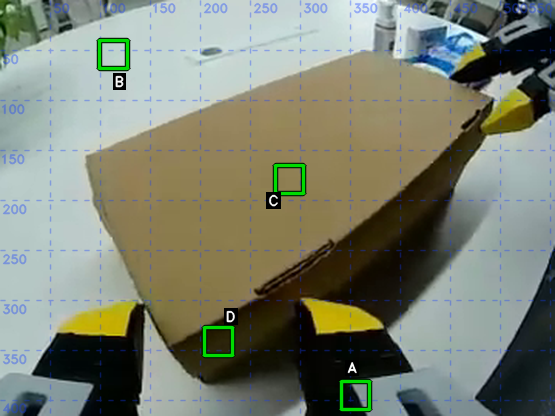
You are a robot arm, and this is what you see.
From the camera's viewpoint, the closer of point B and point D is point D.
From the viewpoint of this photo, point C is 16.6 centimeters away.
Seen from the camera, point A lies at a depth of 6.6 centimeters.
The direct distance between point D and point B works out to 65.4 centimeters.
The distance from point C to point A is 11.7 centimeters.
